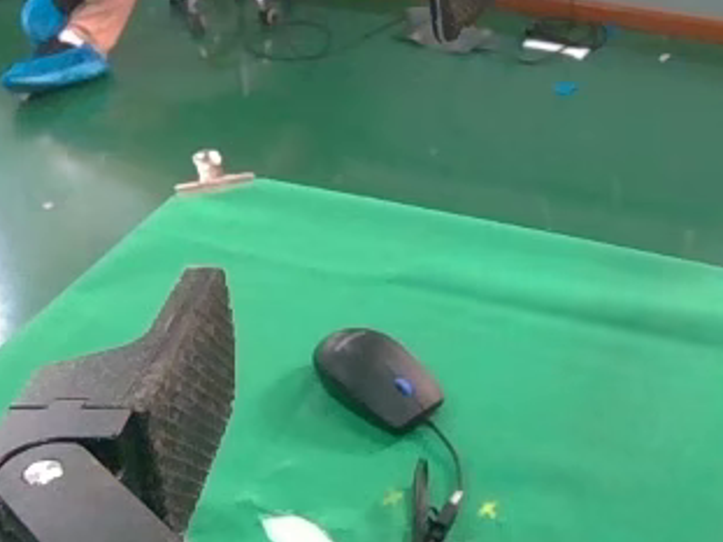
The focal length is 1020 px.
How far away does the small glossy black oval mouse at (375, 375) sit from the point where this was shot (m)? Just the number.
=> 0.73
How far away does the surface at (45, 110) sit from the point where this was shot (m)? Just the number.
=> 2.83
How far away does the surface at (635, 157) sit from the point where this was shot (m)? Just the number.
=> 2.49
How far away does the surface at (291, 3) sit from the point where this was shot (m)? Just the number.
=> 3.42
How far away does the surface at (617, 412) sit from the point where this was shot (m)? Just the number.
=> 0.72
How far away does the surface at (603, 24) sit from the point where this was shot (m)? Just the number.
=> 3.20
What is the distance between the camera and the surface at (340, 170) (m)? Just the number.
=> 2.51
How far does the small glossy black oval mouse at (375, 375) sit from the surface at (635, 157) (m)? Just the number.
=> 1.93
